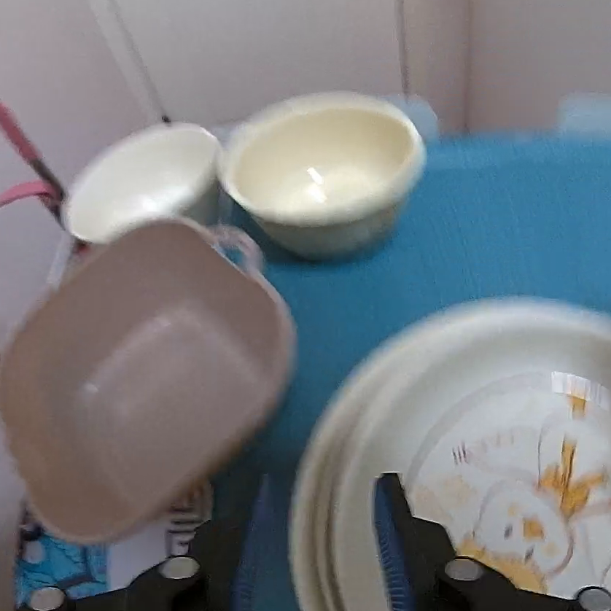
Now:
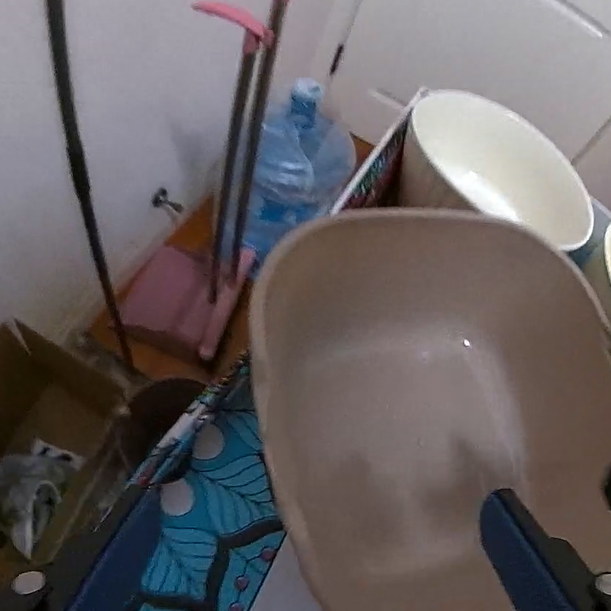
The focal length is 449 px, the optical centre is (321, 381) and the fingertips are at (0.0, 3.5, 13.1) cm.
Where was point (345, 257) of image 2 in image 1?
[51, 337]
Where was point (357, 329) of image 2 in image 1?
[104, 359]
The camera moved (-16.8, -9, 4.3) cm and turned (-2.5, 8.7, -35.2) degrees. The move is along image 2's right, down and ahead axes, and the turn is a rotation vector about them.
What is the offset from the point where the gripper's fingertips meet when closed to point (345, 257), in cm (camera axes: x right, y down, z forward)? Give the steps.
Match in image 1: (51, 337)
Lens distortion: too large to triangulate
Depth by eye ≈ 16.1 cm
Right of the camera = (x − centre x) × depth / focal length = (345 − 321) × 16.1 / 449 = 0.9 cm
Down from the camera = (y − centre y) × depth / focal length = (257 − 381) × 16.1 / 449 = -4.4 cm
From the fingertips = (right, down, depth) − fingertips = (0.9, -4.4, 16.1) − (0.0, 3.5, 13.1) = (0.9, -7.9, 3.0) cm
Would closing now pinch that exact spot? no
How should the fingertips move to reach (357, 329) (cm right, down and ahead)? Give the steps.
Match in image 1: (104, 359)
Lens distortion: too large to triangulate
Depth by eye ≈ 18.9 cm
Right of the camera = (x − centre x) × depth / focal length = (357 − 321) × 18.9 / 449 = 1.5 cm
Down from the camera = (y − centre y) × depth / focal length = (329 − 381) × 18.9 / 449 = -2.2 cm
From the fingertips = (right, down, depth) − fingertips = (1.5, -2.2, 18.9) − (0.0, 3.5, 13.1) = (1.5, -5.7, 5.8) cm
Would closing now pinch that exact spot? no
